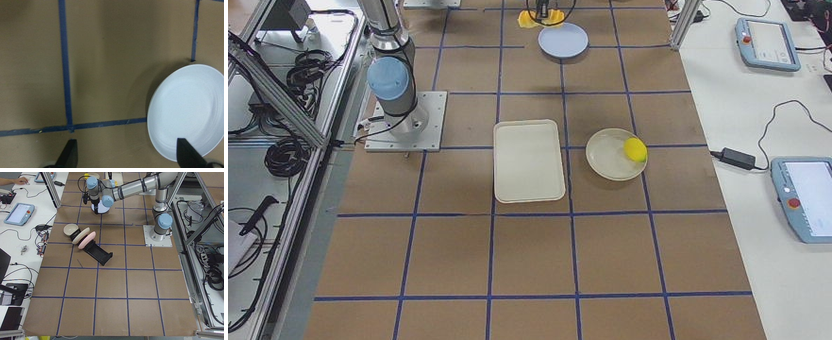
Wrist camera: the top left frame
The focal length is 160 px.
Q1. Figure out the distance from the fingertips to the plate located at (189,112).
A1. I'd put it at 0.237 m.

